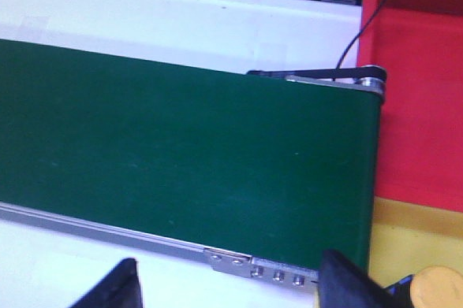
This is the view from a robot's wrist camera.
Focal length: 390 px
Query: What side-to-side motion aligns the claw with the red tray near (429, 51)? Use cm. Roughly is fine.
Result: 20 cm right
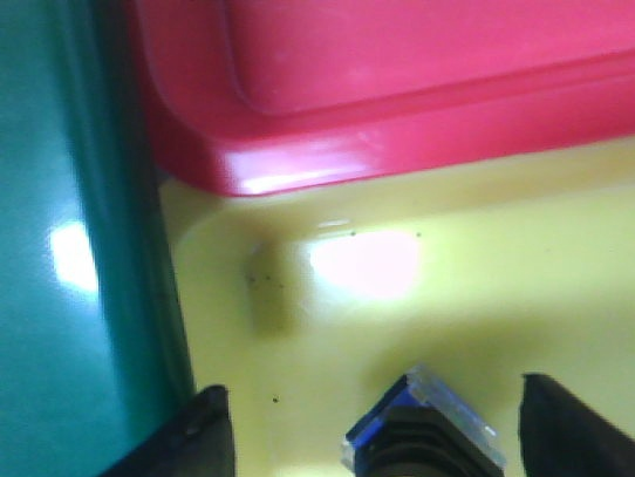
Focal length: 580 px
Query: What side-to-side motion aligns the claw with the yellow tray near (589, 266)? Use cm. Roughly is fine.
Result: 6 cm right
